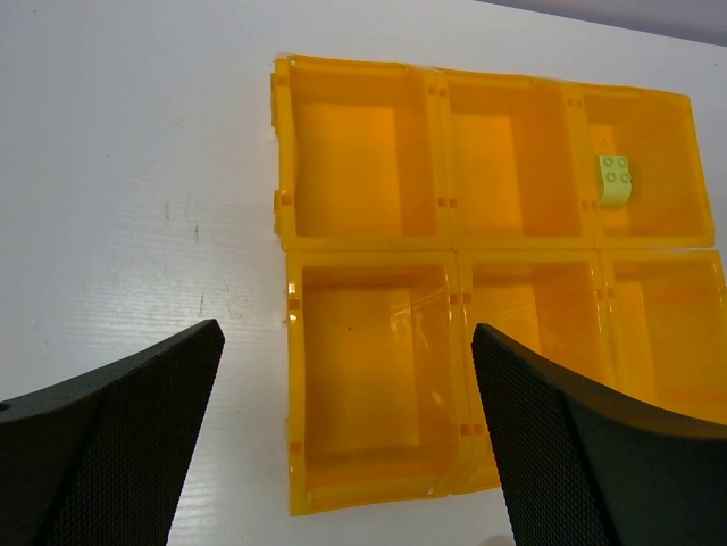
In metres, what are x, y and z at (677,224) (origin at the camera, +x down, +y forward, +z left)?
(-0.045, 0.390, -0.280)

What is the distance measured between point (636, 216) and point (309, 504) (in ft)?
1.299

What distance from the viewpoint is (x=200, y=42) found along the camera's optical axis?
38.3 centimetres

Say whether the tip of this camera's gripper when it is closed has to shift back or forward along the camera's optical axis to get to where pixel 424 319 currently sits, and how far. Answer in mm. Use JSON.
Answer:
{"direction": "forward", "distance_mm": 201}

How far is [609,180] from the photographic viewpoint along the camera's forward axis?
42.4 cm

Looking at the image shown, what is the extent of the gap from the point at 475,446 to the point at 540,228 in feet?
0.656

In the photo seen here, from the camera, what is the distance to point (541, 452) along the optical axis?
9.4 centimetres

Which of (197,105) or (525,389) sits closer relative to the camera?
(525,389)

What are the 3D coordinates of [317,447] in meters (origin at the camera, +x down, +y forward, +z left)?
(0.133, 0.344, 0.035)

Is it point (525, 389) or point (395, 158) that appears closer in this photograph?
point (525, 389)

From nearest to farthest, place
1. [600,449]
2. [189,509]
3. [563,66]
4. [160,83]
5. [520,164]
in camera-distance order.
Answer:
[600,449], [189,509], [160,83], [520,164], [563,66]

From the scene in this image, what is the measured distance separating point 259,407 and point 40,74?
1.039 ft

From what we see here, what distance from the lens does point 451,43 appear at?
1.430 ft

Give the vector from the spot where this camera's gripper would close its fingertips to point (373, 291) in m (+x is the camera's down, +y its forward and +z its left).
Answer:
(-0.004, 0.225, -0.015)

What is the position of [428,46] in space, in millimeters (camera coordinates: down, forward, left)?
(-223, 430, -65)

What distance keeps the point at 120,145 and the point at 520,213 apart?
0.351 m

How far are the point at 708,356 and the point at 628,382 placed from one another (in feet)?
0.342

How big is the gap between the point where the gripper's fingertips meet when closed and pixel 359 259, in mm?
152

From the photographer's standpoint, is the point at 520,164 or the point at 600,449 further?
the point at 520,164

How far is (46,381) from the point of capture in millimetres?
317

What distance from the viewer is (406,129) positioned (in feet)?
1.223

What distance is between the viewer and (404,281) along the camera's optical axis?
1.163 ft

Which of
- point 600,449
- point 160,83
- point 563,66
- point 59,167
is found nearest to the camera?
point 600,449

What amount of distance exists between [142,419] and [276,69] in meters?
0.279

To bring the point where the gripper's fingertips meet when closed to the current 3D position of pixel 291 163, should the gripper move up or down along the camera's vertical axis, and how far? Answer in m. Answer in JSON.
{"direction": "up", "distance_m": 0.094}

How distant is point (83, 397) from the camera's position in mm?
83

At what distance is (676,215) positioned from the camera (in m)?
0.391
